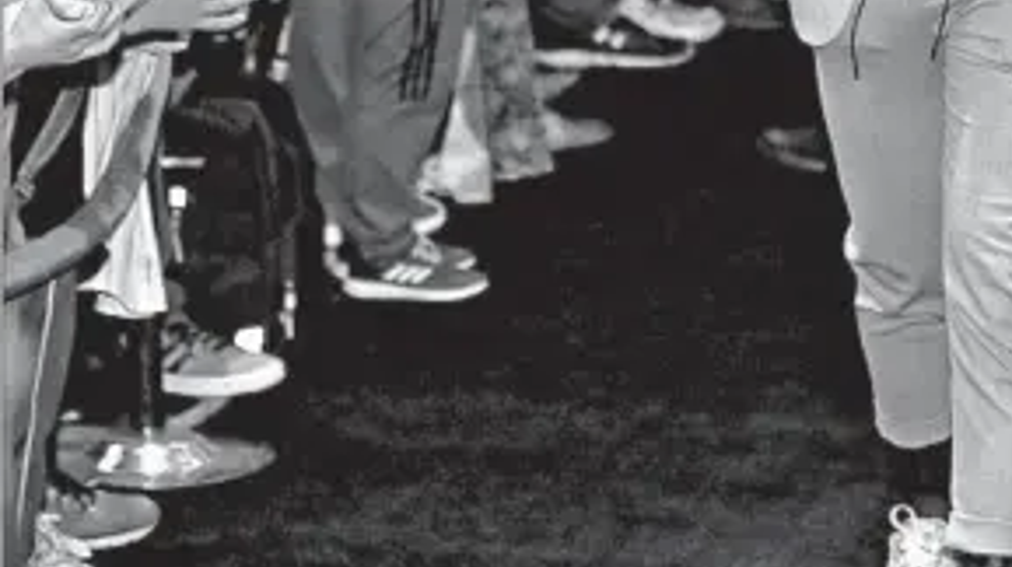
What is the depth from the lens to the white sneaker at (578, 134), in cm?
729.7
